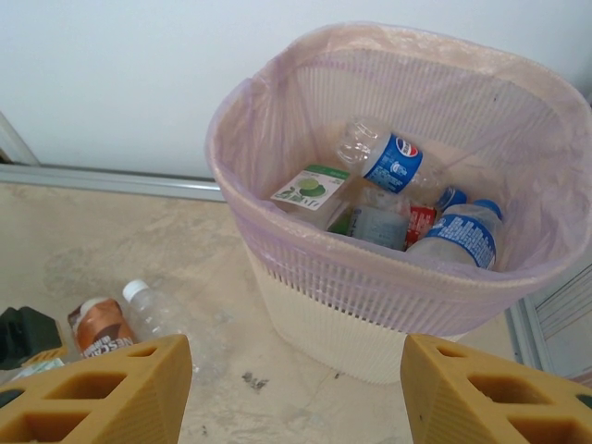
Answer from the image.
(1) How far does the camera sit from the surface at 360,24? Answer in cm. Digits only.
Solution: 33.8
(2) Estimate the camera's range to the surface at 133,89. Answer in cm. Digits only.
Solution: 57.4
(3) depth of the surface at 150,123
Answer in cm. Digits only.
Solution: 62.5
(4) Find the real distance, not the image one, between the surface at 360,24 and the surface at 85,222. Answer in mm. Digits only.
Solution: 505
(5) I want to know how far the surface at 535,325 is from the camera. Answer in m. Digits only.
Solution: 0.507
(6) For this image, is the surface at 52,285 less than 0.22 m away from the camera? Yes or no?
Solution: No
